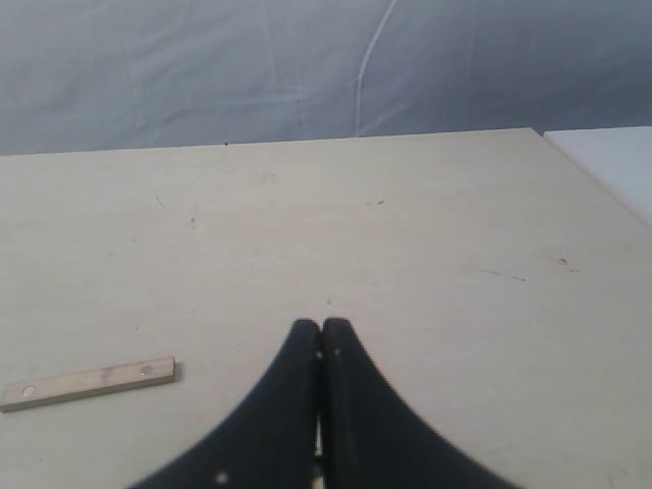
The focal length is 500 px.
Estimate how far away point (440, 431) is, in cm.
31.2
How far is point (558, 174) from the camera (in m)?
0.59
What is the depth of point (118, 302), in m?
0.41
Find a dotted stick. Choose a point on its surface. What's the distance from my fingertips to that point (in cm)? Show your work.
Where the fingertips would meet: at (322, 357), depth ≈ 12.0 cm
Dotted stick: at (88, 382), depth ≈ 33.8 cm
Ahead = object depth - fingertip depth = 33.8 - 12.0 = 21.8 cm
Right of the fingertips ≈ -15.7 cm
Down from the fingertips ≈ 7.4 cm
Distance = √(ahead² + right² + down²) = √(21.8² + (-15.7)² + 7.4²) = 27.9 cm
